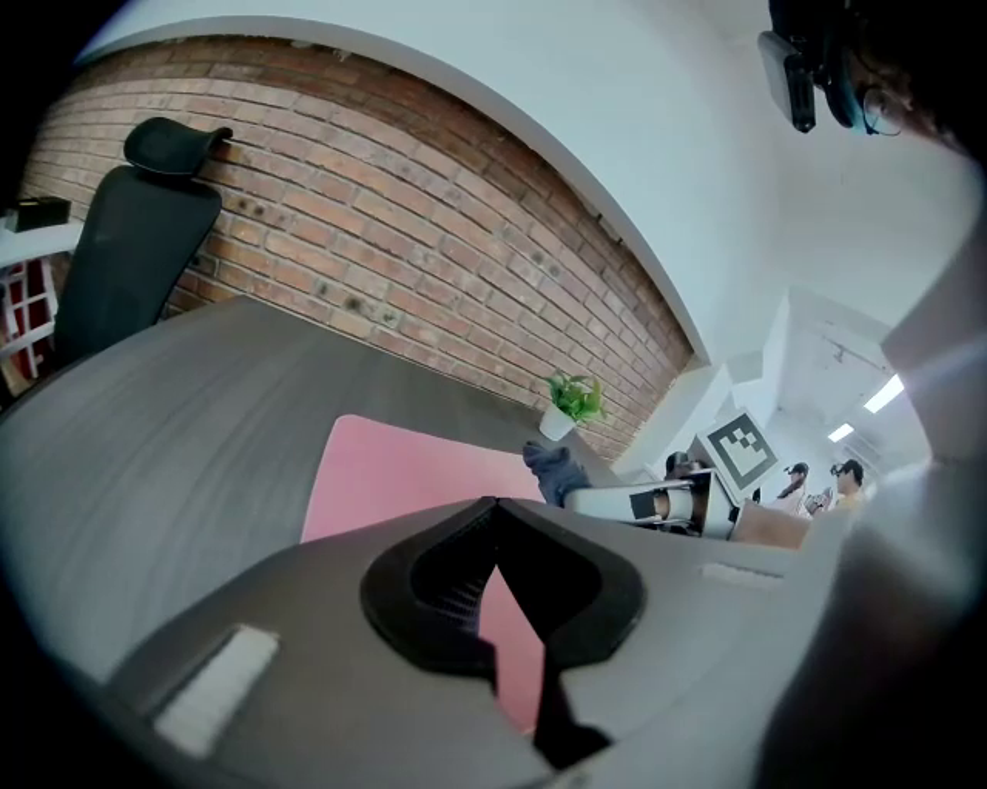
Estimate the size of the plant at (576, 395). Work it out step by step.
True size ≈ 14.5 cm
Opposite edges: (572, 376), (583, 422)
Size in the image = sqrt((583 - 572)^2 + (422 - 376)^2) = 47 px
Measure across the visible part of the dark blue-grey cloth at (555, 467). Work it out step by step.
True size ≈ 3.9 cm
Opposite edges: (536, 479), (571, 458)
Size in the image = sqrt((571 - 536)^2 + (479 - 458)^2) = 41 px
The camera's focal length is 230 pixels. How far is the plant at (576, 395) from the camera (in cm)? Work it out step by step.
Distance from the camera = focal length * true size / size in the image = 230 * 14.5 / 47 = 71.0 cm
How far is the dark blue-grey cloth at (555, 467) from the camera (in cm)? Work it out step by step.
Distance from the camera = focal length * true size / size in the image = 230 * 3.9 / 41 = 21.9 cm
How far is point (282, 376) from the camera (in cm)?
29.6
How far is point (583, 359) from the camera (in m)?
0.863
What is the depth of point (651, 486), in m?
0.160
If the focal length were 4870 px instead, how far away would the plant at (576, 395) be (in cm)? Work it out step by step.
Distance from the camera = focal length * true size / size in the image = 4870 * 14.5 / 47 = 1502.4 cm
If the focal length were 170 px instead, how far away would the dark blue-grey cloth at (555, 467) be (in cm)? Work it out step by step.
Distance from the camera = focal length * true size / size in the image = 170 * 3.9 / 41 = 16.2 cm
